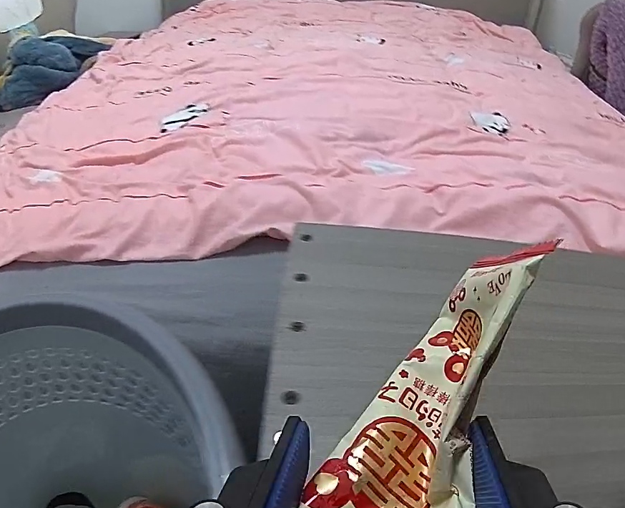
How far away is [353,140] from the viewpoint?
0.674m

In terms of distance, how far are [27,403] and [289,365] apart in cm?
20.8

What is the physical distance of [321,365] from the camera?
0.232 meters

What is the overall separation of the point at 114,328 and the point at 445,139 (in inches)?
24.49

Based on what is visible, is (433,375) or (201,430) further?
(201,430)

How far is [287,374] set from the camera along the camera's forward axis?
0.745 feet

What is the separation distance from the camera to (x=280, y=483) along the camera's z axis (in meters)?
0.085

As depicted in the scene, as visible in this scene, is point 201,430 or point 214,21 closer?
point 201,430

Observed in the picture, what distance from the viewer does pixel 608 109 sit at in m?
1.043

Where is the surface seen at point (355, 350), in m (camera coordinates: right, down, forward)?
(0.024, 0.053, 0.240)

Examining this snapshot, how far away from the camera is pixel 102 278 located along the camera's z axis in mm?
485

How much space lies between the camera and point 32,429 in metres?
0.268

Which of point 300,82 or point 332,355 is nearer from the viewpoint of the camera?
point 332,355

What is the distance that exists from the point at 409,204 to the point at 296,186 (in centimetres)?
13.9

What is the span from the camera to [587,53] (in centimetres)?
134.0

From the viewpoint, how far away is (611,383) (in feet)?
0.713

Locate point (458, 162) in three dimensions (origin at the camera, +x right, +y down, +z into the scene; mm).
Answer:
(215, -144, 636)

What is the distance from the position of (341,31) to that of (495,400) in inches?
58.04

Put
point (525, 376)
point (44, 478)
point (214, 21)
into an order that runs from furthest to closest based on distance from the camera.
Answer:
point (214, 21), point (44, 478), point (525, 376)

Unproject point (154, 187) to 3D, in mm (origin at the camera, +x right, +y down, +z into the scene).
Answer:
(-220, -96, 579)

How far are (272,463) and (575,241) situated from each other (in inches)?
20.76

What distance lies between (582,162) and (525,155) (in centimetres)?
12.1

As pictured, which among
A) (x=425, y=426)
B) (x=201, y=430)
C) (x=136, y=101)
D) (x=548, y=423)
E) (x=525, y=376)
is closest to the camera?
(x=425, y=426)
